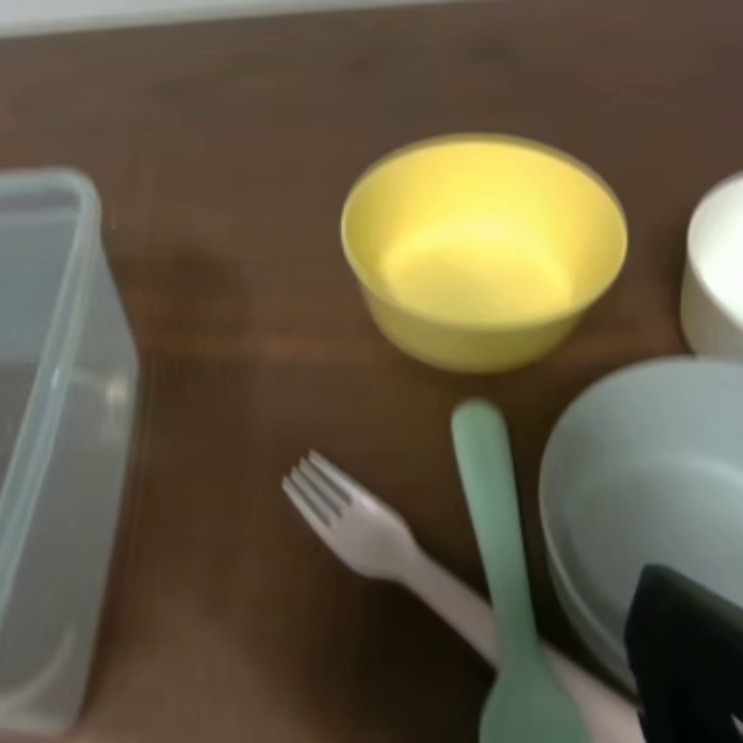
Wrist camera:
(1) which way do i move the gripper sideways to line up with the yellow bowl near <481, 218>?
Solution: right
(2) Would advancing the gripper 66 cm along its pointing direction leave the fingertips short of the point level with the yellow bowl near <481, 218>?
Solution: No.
